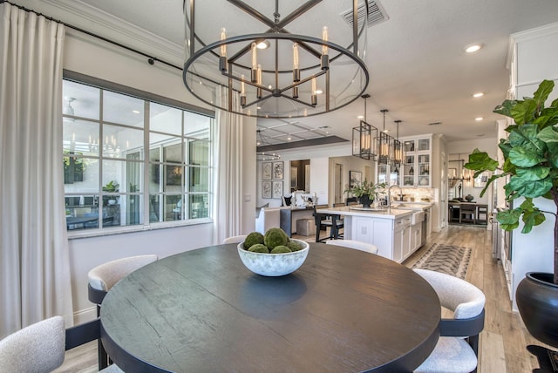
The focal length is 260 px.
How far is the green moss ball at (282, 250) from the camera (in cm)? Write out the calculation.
Edge pixels: (270, 252), (292, 249)
Real size ≈ 11.1 cm
Size in pixels = √((292 − 270)² + (252 − 249)²) = 22 px
Depth = focal length × real size ÷ size in pixels = 260 × 11.1 ÷ 22 = 131.2 cm
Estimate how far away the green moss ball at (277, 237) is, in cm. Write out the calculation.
Edge pixels: (263, 238), (288, 238)
Real size ≈ 13.4 cm
Size in pixels = 288 − 263 = 25 px
Depth = focal length × real size ÷ size in pixels = 260 × 13.4 ÷ 25 = 139.4 cm
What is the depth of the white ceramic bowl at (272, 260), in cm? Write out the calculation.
Edge pixels: (238, 255), (309, 250)
Real size ≈ 35.2 cm
Size in pixels = √((309 − 238)² + (255 − 250)²) = 71 px
Depth = focal length × real size ÷ size in pixels = 260 × 35.2 ÷ 71 = 128.9 cm
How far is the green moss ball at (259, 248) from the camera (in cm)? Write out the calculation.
Edge pixels: (247, 249), (269, 251)
Real size ≈ 11.3 cm
Size in pixels = √((269 − 247)² + (251 − 249)²) = 22 px
Depth = focal length × real size ÷ size in pixels = 260 × 11.3 ÷ 22 = 133.5 cm
